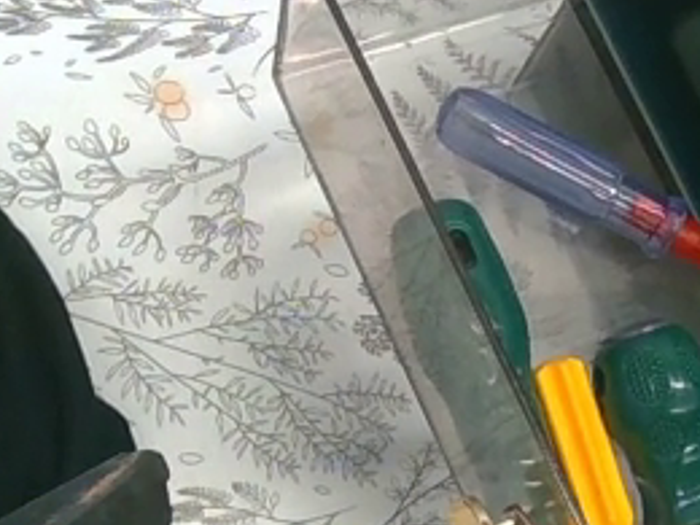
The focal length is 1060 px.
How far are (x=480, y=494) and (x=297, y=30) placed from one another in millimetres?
137

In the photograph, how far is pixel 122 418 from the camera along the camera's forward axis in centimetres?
36.6

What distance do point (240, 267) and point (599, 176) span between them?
0.470 ft

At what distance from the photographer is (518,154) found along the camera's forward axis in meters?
0.322

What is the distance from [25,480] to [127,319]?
0.232 ft

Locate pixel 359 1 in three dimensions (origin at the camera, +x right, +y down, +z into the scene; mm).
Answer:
(4, -76, 318)

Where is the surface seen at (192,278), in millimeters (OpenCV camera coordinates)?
(-57, 7, 396)

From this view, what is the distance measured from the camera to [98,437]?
35.5 cm

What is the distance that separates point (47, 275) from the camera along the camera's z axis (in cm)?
37.5

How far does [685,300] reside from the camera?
13.38 inches

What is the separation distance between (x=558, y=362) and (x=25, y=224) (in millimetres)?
204

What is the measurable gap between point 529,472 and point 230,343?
167mm

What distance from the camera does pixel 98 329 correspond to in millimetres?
385

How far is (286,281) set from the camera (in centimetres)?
40.2

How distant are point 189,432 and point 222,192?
0.304ft

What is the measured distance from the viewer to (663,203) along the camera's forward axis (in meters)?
0.328

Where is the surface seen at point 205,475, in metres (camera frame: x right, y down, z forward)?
(-0.050, 0.075, 0.372)

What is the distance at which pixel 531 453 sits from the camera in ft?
0.797
